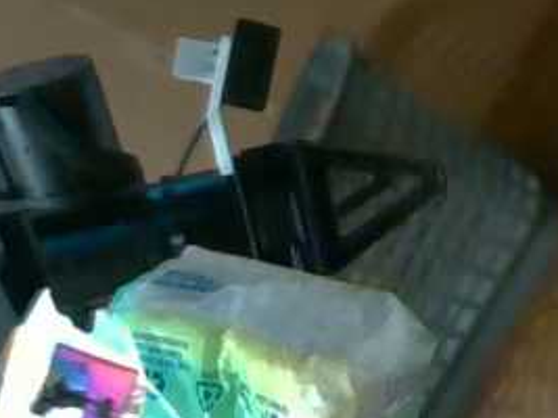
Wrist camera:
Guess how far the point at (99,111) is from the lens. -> 35.2cm.
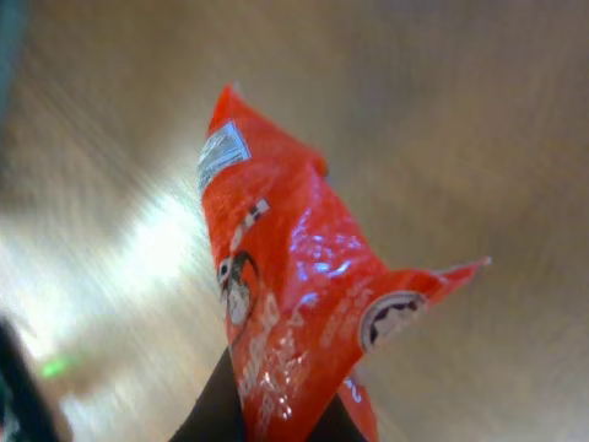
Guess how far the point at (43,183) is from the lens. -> 42.4cm.
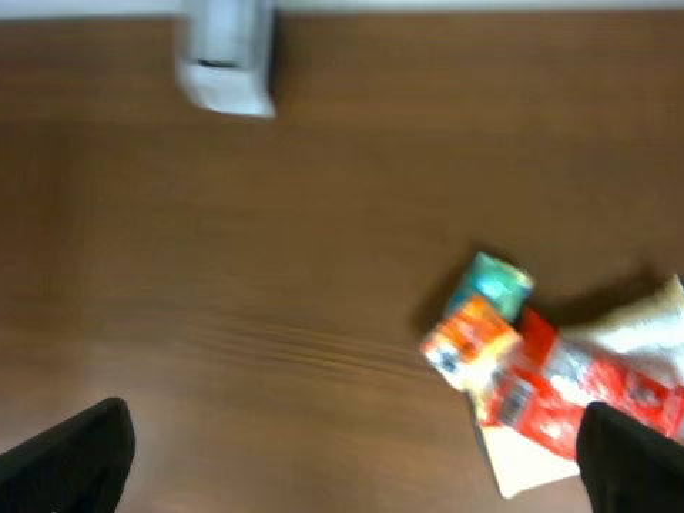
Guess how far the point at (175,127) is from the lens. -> 58.1cm.
